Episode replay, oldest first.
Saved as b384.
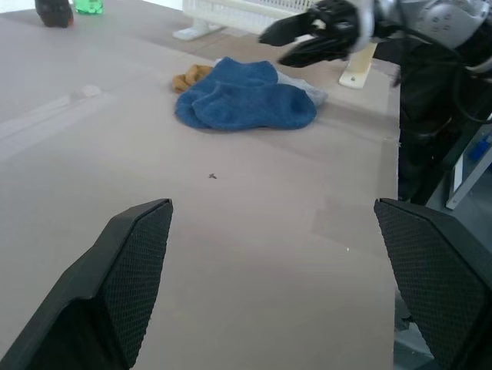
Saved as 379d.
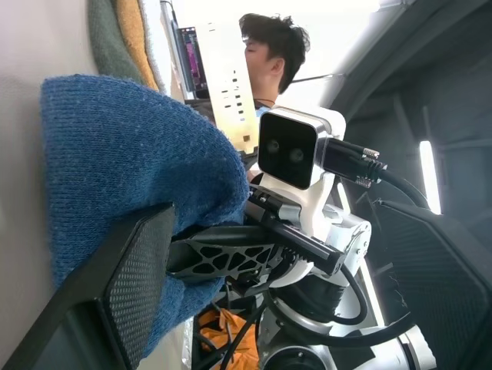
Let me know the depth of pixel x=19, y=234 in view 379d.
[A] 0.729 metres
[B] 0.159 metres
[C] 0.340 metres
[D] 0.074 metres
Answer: D
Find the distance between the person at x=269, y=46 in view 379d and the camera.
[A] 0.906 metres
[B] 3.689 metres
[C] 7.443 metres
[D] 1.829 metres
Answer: A
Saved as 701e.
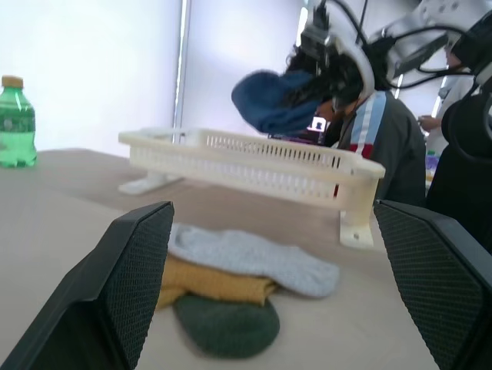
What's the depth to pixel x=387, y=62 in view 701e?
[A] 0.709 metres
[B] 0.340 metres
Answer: B
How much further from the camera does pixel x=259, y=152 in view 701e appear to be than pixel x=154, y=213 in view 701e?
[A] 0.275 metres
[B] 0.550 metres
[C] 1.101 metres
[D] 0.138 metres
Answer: B
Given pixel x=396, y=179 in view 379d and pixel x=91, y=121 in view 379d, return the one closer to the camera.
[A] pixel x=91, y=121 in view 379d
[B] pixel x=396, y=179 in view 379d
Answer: A
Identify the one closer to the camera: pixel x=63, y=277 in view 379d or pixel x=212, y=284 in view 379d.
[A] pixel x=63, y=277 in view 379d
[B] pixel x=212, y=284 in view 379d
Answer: A
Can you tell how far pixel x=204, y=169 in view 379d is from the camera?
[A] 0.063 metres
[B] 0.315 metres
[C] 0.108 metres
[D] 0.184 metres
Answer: C
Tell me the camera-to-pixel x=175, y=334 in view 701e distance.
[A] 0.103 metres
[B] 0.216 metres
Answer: B
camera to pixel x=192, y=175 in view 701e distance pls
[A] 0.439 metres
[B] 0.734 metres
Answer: A
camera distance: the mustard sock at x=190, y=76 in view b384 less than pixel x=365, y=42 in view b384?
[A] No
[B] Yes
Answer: A
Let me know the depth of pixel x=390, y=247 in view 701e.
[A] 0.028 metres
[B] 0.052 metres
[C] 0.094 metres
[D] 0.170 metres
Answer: C
